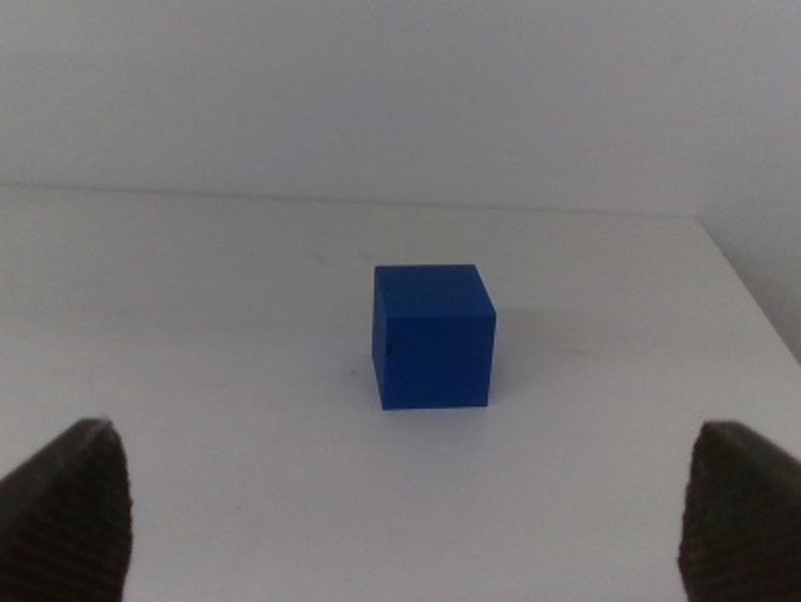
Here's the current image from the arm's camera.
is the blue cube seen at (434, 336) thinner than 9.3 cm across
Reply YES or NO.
YES
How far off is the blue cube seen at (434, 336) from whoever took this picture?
41.3 cm or so.
